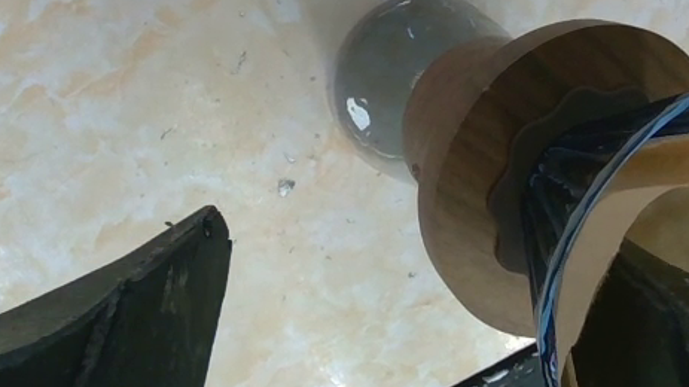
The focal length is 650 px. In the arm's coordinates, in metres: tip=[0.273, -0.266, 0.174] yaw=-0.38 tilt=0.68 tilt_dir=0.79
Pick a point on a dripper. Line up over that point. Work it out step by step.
Dripper: pixel (478, 158)
Where the gripper would land: (286, 98)
Error right in the picture ≈ 0.031 m
Error up in the picture ≈ 0.008 m, ignoring height (the point only appears below the landing spot because of the viewpoint)
Picture right, in the arm's axes = (cos(yaw), sin(yaw)) = (cos(-0.38), sin(-0.38)) = (0.929, -0.371)
Picture up, in the arm's axes = (-sin(yaw), cos(yaw)) = (0.371, 0.929)
Move = error right · picture right + error up · picture up = 0.031 · (0.929, -0.371) + 0.008 · (0.371, 0.929) = (0.032, -0.004) m
Goal = tip + move = (0.273, -0.266) + (0.032, -0.004) = (0.305, -0.270) m
Distance to move = √(0.032² + (-0.004)²) = 0.032 m
Lined up to begin with (within 0.02 m)? 0.032 ≥ 0.02, so no
